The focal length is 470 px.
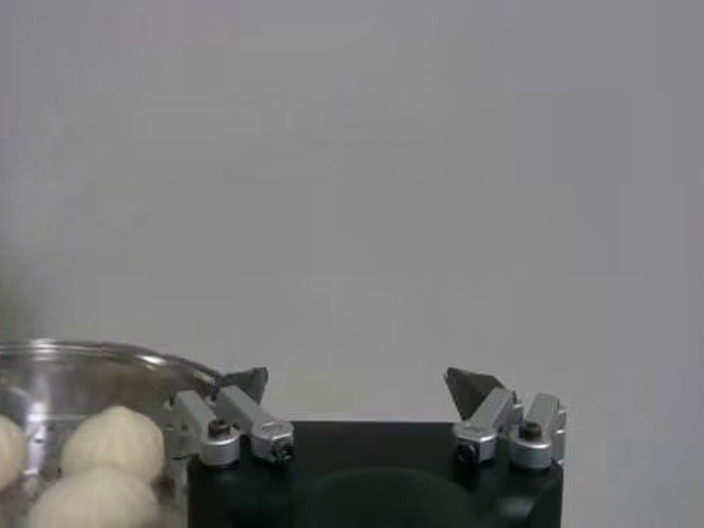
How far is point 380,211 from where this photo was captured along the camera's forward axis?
54.6cm

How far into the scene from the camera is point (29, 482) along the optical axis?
1.097 feet

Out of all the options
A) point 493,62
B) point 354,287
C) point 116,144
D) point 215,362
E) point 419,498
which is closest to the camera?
point 419,498

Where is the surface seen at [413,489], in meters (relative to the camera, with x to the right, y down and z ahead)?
(0.017, 0.064, 0.133)

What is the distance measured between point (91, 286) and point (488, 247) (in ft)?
2.208

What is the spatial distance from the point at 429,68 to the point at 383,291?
0.844 feet

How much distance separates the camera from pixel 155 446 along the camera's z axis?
0.362m

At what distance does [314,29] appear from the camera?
60.5cm

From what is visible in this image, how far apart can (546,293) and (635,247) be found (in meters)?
0.088

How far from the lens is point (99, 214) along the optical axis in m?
0.790

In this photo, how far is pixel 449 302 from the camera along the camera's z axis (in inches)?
19.81

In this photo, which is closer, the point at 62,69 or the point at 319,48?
the point at 319,48

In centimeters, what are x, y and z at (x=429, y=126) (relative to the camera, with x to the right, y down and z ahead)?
(8.6, -15.2, 52.6)

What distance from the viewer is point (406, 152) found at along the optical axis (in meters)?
0.536

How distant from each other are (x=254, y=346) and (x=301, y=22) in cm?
43.3

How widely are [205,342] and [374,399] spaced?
0.900 ft

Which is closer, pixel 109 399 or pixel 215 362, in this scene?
pixel 109 399

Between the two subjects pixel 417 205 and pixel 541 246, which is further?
pixel 417 205

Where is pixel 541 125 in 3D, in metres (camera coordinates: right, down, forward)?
(0.187, -0.137, 0.471)

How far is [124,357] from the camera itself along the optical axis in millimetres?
439

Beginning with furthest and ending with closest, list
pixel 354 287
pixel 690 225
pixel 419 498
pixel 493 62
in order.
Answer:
pixel 354 287
pixel 493 62
pixel 690 225
pixel 419 498

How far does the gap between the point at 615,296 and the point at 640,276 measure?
0.027 meters

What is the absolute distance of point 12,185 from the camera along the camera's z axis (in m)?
0.917
